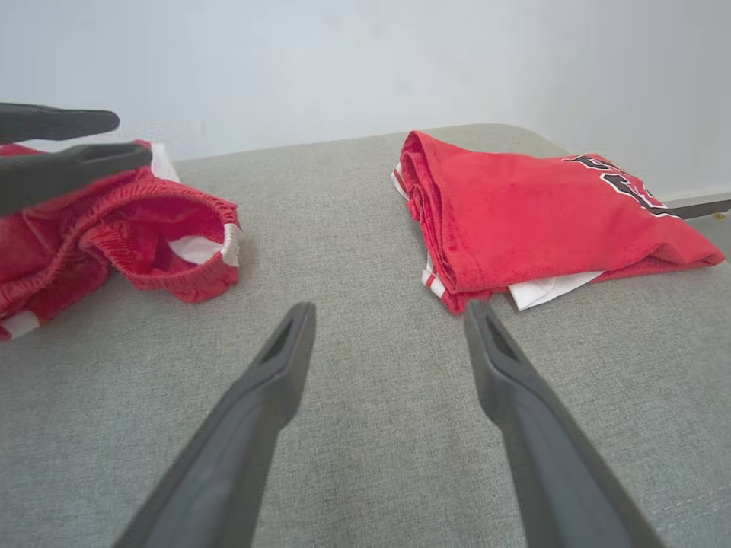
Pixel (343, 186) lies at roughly 35.7 centimeters from the camera.
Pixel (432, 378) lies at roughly 19.7 centimeters from the camera.
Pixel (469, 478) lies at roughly 16.0 centimeters from the camera.
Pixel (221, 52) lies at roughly 58.3 centimeters from the camera.
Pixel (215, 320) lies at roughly 23.9 centimeters from the camera.
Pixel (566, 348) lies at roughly 20.1 centimeters from the camera.
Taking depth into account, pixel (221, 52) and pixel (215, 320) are 50.6 centimeters apart.
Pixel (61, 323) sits 25.0 centimeters from the camera.
